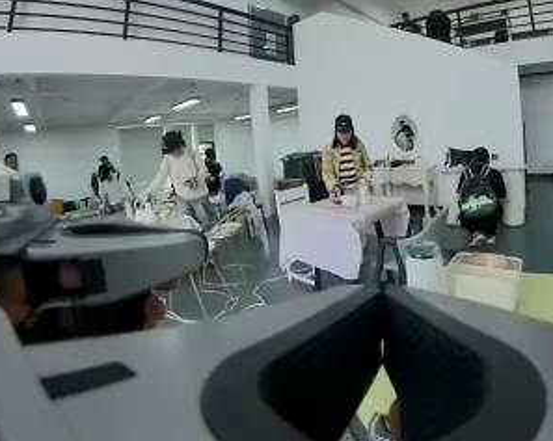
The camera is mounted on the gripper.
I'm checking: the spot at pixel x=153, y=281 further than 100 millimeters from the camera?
Yes
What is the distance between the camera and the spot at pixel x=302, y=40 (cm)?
488.6 centimeters
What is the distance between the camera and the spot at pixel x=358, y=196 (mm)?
2125 millimeters
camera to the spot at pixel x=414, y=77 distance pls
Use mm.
3467 millimeters
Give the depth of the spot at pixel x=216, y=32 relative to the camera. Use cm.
445.0 centimeters
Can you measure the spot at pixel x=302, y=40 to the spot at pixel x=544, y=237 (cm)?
535.3 centimeters
